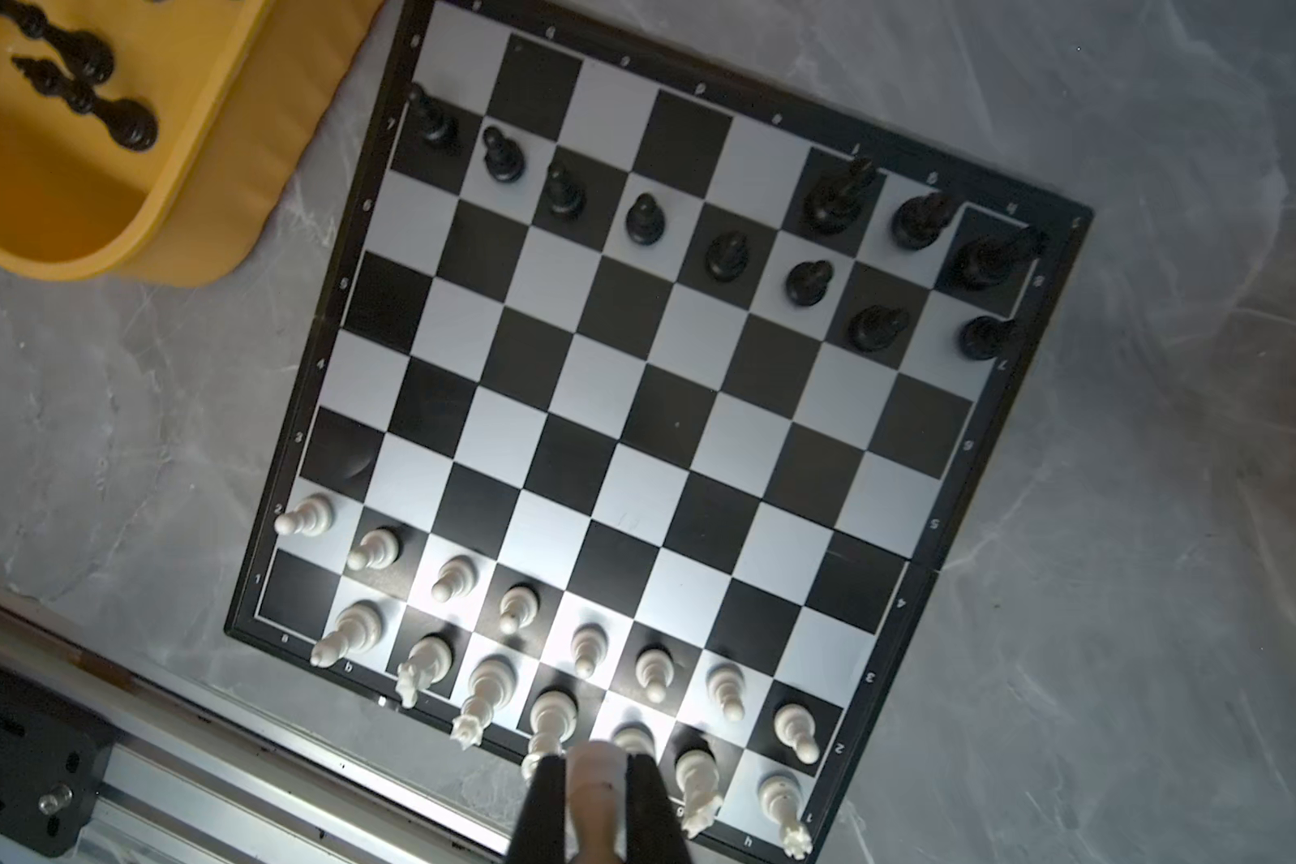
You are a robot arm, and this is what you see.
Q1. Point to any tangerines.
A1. Not in this picture.

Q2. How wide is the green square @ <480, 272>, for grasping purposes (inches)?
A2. No green square in view.

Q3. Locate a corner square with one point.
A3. <298, 591>

